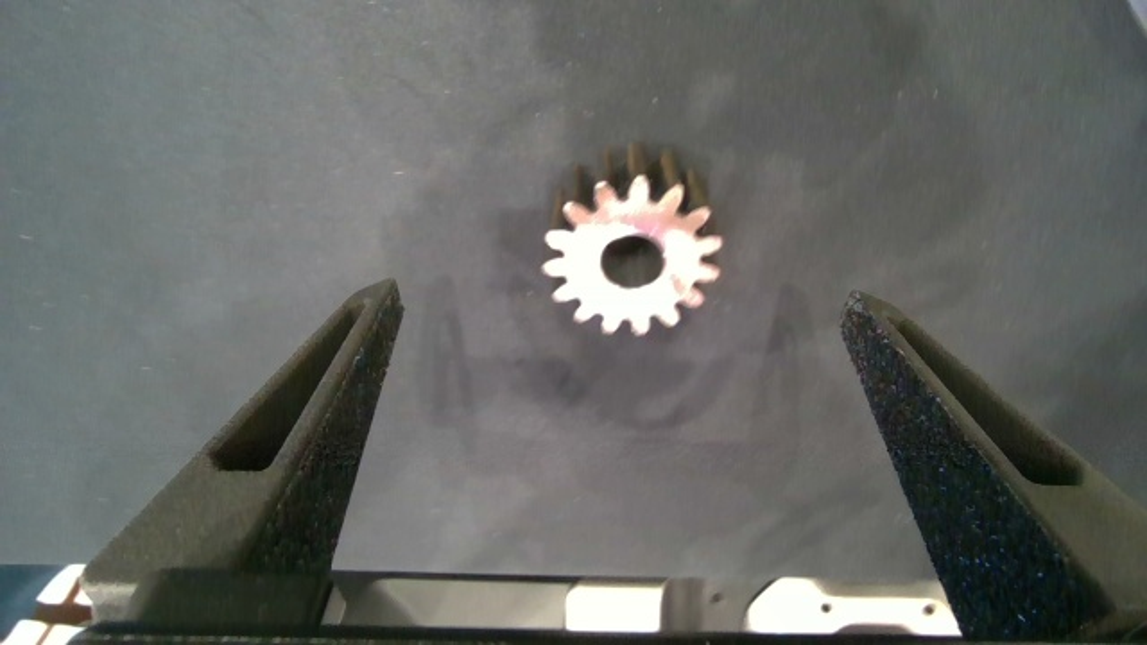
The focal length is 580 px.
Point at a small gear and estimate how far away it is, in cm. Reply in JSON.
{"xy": [638, 217], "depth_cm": 13.1}
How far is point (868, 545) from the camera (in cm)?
23.6
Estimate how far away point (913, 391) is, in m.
0.097
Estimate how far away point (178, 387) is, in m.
0.198
